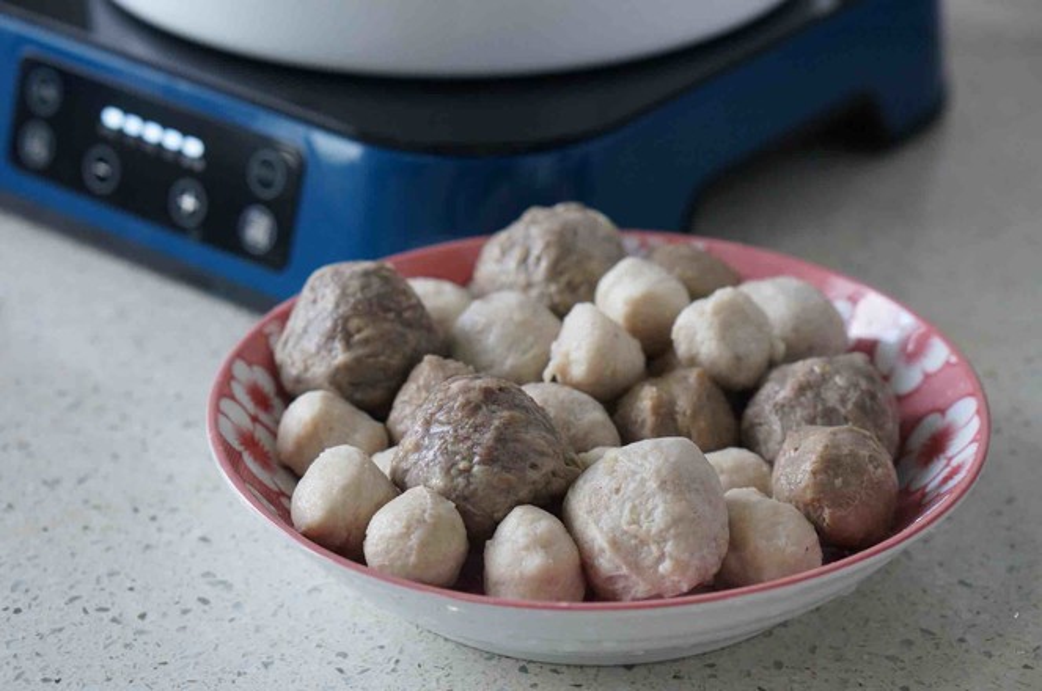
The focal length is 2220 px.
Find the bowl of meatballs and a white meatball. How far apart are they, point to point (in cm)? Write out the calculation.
Bowl of meatballs: at (598, 435), depth ≈ 60.1 cm
White meatball: at (648, 520), depth ≈ 55.1 cm
Offset across the image ≈ 2.2 cm
Depth offset = 60.1 - 55.1 = 5.0 cm
Distance = sqrt(offset across the image^2 + depth offset^2) = sqrt(2.2^2 + 5.0^2) = 5.5 cm
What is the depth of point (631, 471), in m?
0.560
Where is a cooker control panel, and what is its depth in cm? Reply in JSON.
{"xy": [159, 162], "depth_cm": 75.3}
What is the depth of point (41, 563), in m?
0.632
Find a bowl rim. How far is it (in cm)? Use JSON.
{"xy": [615, 606], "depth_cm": 52.7}
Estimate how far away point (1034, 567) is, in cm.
62.7
